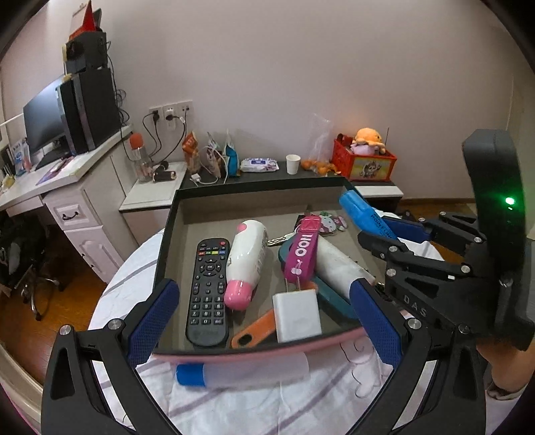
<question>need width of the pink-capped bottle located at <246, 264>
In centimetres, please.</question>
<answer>Something like 3.7 centimetres.</answer>
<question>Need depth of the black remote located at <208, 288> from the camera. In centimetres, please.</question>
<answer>About 21.8 centimetres.</answer>
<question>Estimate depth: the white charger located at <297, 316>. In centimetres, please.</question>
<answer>16.9 centimetres, roughly.</answer>
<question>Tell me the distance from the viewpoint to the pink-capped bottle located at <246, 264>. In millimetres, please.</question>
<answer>Estimated at 212 millimetres.</answer>
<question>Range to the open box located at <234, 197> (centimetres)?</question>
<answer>Approximately 31.5 centimetres.</answer>
